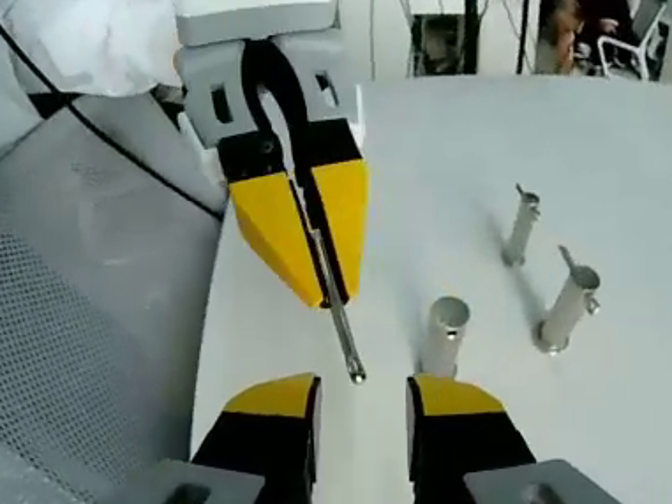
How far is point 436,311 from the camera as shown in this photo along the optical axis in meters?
0.17

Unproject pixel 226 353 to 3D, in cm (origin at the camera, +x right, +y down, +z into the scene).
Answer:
(-7.4, 7.0, 24.1)

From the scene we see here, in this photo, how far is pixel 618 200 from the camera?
0.31 m

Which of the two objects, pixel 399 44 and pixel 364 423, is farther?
pixel 399 44

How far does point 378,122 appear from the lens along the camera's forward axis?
17.96 inches

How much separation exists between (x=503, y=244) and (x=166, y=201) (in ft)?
0.95

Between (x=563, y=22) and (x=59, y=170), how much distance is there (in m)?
2.53

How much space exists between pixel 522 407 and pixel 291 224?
0.18 metres

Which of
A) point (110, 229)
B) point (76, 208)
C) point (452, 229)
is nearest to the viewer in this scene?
point (76, 208)

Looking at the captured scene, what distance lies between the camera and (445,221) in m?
0.31

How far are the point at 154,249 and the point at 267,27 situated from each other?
0.21 m

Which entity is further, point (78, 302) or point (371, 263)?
point (371, 263)

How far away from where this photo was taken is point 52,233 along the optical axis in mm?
204

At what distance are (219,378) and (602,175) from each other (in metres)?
0.42

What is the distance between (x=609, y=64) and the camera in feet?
5.22

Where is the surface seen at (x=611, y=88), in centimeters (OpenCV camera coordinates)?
(53.1, -29.8, 52.3)

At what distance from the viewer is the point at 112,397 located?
0.21m

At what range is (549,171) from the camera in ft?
1.15

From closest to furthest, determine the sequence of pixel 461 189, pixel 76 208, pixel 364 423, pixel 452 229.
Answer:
1. pixel 364 423
2. pixel 76 208
3. pixel 452 229
4. pixel 461 189

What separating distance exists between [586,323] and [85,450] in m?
0.35

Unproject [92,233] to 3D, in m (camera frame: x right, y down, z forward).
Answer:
(-0.180, -0.009, 0.235)

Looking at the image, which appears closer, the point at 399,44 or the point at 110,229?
the point at 110,229

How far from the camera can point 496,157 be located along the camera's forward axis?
0.38 m
